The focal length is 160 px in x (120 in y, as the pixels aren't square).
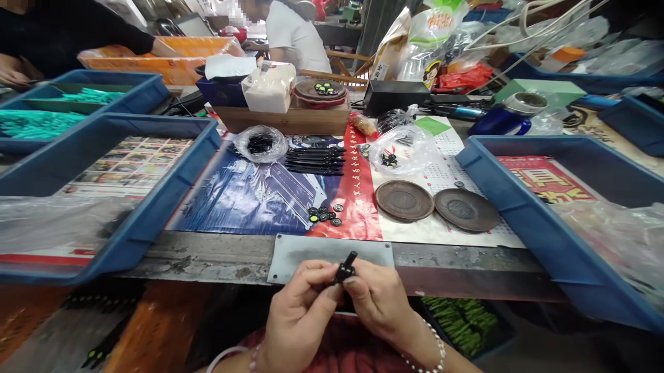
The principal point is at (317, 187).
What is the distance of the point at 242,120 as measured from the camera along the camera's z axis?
0.45 meters

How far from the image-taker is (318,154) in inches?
15.91

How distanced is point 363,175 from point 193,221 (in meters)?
0.38

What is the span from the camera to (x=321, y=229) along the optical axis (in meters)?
0.31

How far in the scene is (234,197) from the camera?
0.35 metres

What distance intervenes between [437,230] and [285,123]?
475mm

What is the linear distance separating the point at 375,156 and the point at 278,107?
260 millimetres

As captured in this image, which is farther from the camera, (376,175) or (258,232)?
(376,175)

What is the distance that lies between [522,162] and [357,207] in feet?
1.60

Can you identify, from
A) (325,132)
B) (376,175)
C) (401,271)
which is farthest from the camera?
(325,132)

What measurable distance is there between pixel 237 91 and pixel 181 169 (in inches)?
9.80

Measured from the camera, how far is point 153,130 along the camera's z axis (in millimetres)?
440

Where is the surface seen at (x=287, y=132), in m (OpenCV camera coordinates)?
(-0.087, -0.212, 0.478)

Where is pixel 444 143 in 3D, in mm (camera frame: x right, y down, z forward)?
(370, -168, 474)

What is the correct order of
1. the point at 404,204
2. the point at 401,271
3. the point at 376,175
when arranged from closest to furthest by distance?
1. the point at 401,271
2. the point at 404,204
3. the point at 376,175

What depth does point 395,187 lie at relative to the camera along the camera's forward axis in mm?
361

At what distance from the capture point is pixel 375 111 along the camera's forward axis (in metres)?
0.53

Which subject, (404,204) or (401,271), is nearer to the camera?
(401,271)

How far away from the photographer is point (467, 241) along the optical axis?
299mm

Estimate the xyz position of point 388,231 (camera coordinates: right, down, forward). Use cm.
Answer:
(13.3, 11.2, 30.6)

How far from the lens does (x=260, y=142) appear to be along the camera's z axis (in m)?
0.44

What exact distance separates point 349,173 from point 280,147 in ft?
0.62

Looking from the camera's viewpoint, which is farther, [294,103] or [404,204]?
[294,103]
